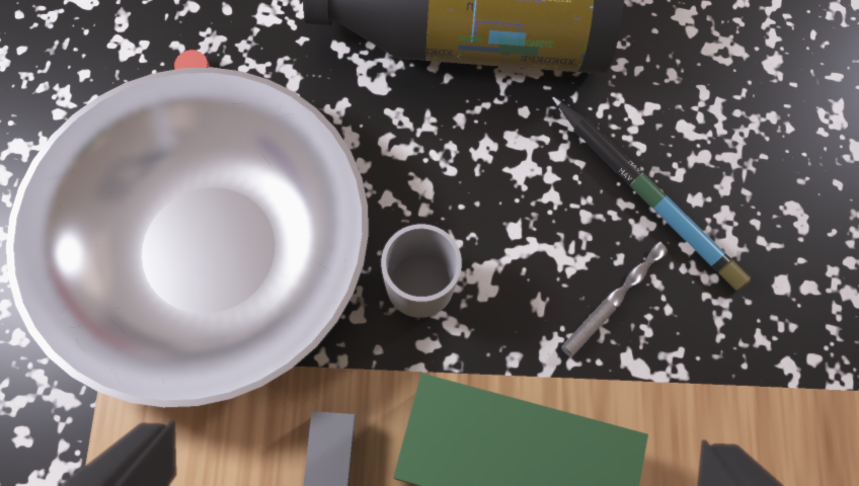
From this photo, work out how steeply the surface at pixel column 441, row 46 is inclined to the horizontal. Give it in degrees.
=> 78
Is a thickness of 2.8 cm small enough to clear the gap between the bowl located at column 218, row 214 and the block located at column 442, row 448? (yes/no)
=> Yes
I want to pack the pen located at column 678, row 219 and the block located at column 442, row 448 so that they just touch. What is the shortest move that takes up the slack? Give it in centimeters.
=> 10.3
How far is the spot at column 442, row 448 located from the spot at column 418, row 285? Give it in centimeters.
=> 10.4
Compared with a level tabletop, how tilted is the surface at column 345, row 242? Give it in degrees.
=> 52
